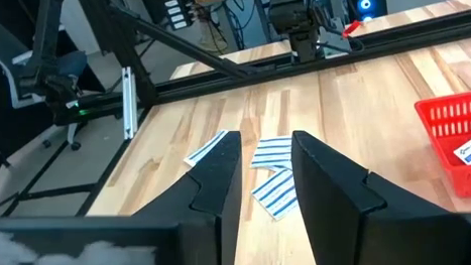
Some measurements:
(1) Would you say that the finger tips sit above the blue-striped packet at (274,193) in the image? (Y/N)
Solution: Y
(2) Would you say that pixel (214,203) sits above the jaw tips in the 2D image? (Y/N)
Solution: N
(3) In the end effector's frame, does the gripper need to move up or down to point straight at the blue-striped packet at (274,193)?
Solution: down
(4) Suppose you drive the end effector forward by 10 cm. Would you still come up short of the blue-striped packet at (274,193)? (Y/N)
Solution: Y
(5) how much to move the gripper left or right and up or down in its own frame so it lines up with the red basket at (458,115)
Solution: right: 25.0 cm / down: 10.8 cm
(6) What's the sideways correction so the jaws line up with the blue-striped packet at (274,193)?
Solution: right: 3.3 cm
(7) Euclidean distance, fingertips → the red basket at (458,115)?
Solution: 37.7 cm
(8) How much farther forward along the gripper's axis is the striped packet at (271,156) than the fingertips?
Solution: 32.6 cm
